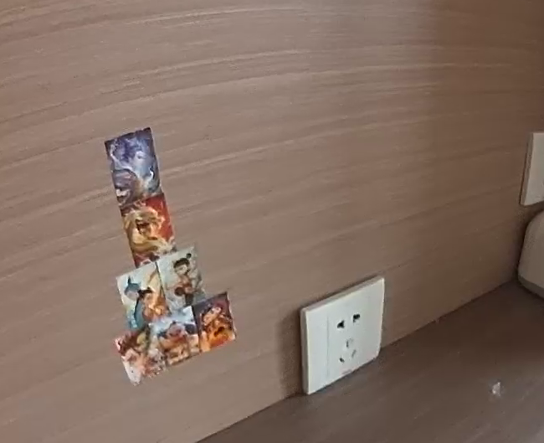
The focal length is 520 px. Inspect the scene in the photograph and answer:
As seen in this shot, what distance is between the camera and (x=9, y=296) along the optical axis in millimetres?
266

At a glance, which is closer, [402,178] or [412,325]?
[402,178]

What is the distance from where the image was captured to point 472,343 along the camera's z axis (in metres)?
0.47

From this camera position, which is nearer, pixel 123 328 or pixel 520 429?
pixel 123 328

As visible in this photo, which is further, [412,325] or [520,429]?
[412,325]

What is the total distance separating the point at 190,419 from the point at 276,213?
16.7 centimetres

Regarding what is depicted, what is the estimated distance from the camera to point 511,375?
420 mm

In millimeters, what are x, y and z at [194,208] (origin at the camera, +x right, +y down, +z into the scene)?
(-48, -9, 319)

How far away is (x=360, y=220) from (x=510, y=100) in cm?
20.7

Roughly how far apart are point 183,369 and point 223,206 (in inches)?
4.69

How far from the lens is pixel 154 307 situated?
324mm

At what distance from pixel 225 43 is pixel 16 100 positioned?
123mm

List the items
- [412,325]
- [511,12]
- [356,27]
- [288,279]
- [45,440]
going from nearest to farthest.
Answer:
[45,440], [356,27], [288,279], [511,12], [412,325]

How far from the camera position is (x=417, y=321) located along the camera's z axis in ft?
1.60

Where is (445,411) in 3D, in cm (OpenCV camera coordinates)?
(14.3, 15.5, 38.7)

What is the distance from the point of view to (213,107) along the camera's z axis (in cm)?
30.4

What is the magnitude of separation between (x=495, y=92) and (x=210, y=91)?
0.28 m

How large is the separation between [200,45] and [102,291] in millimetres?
155

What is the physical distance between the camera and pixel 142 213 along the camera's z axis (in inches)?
11.83

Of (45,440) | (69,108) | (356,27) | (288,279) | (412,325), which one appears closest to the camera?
(69,108)

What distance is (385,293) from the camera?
44.5cm

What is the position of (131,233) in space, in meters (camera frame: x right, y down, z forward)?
(-0.084, 0.005, 0.301)

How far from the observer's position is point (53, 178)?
264 mm
